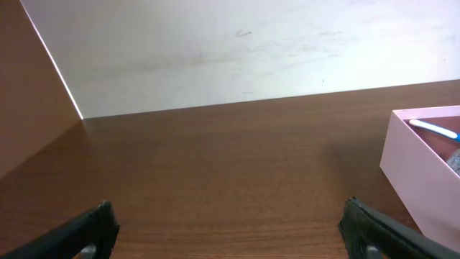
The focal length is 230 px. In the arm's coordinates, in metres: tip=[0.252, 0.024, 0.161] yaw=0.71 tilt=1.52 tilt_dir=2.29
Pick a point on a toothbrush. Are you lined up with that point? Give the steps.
Toothbrush: pixel (433, 128)
Spot straight below the gripper: below the image
Error right in the image ≈ 0.238 m
Error up in the image ≈ 0.187 m
Image right, in the arm's axes = (cos(yaw), sin(yaw)) = (cos(0.71), sin(0.71)) = (0.758, 0.652)
Image up, in the arm's axes = (-sin(yaw), cos(yaw)) = (-0.652, 0.758)
Move = error right × image right + error up × image up = 0.238 × (0.758, 0.652) + 0.187 × (-0.652, 0.758) = (0.058, 0.297) m
Goal = tip + move = (0.252, 0.024) + (0.058, 0.297) = (0.310, 0.321) m
Distance to move = √(0.058² + 0.297²) = 0.303 m
Lined up (within 0.02 m)? 0.303 ≥ 0.02, so no
